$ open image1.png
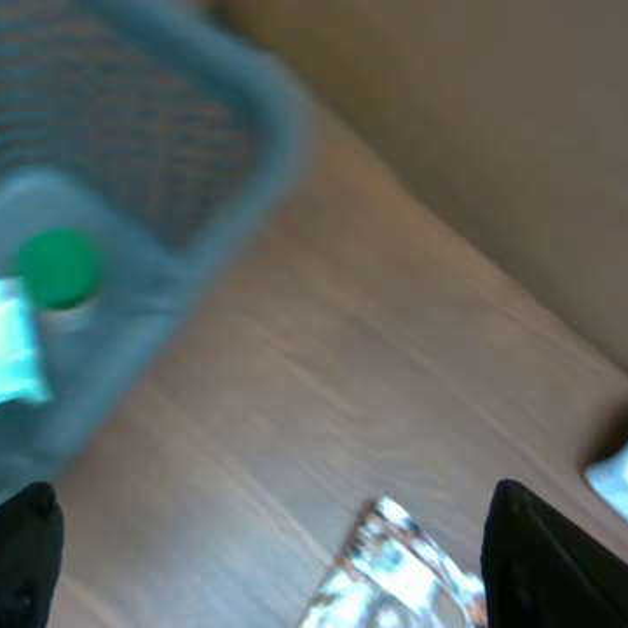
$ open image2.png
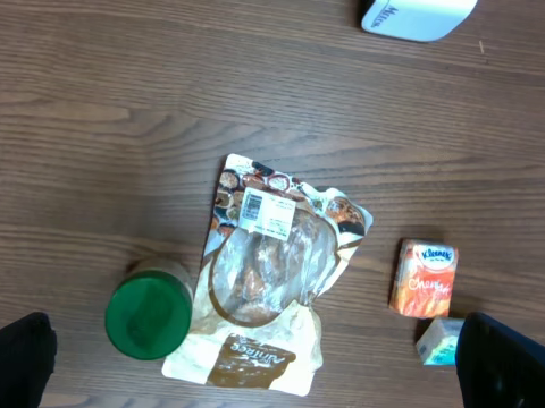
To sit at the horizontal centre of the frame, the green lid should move right.
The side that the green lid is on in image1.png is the left.
